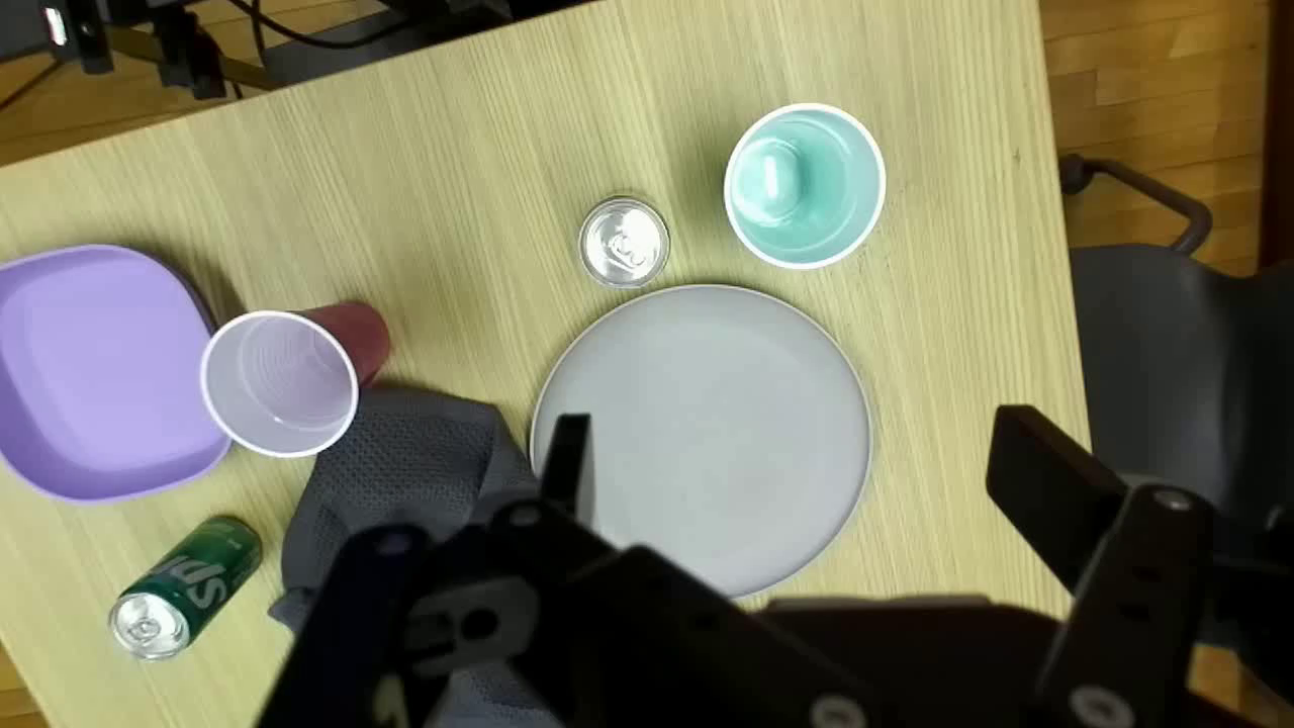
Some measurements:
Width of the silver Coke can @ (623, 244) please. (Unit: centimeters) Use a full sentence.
The physical width of the silver Coke can @ (623, 244) comes out to 5.5cm.
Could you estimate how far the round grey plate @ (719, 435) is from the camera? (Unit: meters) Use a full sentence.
The round grey plate @ (719, 435) appears at a camera distance of 0.585m.
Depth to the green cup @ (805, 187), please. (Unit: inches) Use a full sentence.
Looking through the camera, the green cup @ (805, 187) is about 21.2in away.
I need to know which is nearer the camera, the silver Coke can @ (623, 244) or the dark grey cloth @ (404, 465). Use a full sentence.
Of the silver Coke can @ (623, 244) and the dark grey cloth @ (404, 465), the lower depth value goes to the silver Coke can.
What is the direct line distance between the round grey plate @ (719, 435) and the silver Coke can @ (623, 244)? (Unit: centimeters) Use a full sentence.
The round grey plate @ (719, 435) and the silver Coke can @ (623, 244) are 20.3cm apart.
